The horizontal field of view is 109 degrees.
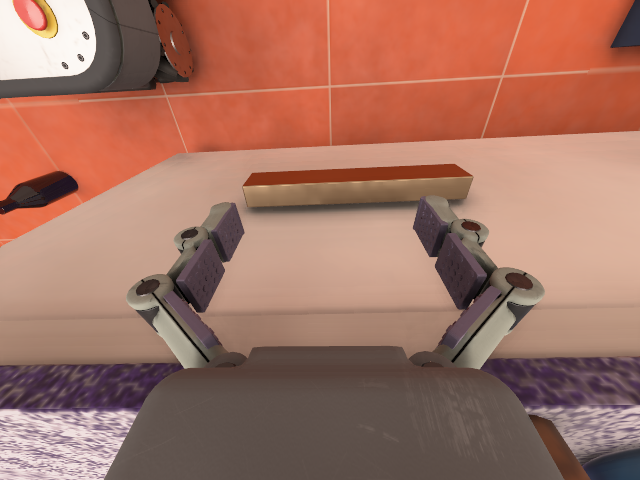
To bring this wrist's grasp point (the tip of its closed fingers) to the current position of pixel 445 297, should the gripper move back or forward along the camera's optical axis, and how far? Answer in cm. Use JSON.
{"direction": "forward", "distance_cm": 3.2}

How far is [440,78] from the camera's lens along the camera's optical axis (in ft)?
1.749

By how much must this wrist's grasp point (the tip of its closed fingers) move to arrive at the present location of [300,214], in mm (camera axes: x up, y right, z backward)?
(17, -29, -148)

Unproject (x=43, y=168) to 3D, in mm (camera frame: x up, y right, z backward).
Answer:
(209, -807, -667)

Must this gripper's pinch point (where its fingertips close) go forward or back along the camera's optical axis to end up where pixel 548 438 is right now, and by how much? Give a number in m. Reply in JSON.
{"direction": "back", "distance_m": 0.044}

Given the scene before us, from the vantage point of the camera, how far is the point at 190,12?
18.63 inches

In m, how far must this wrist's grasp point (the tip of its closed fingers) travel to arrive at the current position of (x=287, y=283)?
0.080

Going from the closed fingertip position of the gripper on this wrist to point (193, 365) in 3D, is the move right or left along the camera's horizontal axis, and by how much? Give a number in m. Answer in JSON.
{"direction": "left", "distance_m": 0.043}

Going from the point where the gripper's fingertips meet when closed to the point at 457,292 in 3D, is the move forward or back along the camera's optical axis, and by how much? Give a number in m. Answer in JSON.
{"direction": "back", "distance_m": 0.044}

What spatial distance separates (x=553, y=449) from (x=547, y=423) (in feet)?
0.043

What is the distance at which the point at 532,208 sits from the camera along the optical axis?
0.271 metres

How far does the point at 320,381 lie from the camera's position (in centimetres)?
4.6

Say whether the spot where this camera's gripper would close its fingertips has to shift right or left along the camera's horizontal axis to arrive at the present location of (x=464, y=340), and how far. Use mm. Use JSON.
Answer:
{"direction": "right", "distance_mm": 39}

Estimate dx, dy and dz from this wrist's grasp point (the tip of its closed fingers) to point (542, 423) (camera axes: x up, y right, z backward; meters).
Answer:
(-0.096, 0.093, 0.039)

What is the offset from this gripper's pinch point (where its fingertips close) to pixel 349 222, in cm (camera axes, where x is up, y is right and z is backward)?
(0.5, 3.0, -12.7)

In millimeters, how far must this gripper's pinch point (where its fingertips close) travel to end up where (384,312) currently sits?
83

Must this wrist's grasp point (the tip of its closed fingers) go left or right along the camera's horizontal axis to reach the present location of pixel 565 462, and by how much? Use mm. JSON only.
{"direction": "right", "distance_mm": 92}

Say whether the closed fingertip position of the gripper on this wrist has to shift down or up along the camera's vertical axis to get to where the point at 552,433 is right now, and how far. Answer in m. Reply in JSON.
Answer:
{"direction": "down", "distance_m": 0.099}

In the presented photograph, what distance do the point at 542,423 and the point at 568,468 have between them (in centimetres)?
1.4
